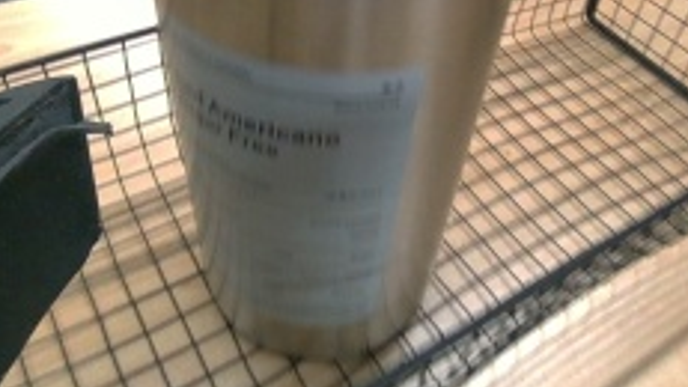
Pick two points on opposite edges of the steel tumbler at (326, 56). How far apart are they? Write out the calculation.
Real size: about 7.7 cm
Endpoints: (158, 12), (480, 98)
Size in the image = sqrt((480 - 158)^2 + (98 - 12)^2) = 333 px
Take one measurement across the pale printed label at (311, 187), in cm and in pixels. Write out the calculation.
Real size: about 5.6 cm
Endpoints: (188, 165), (396, 203)
Size in the image = sqrt((396 - 188)^2 + (203 - 165)^2) = 211 px
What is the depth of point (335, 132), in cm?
14.3
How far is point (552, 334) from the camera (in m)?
0.240
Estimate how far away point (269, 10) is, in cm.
12.3
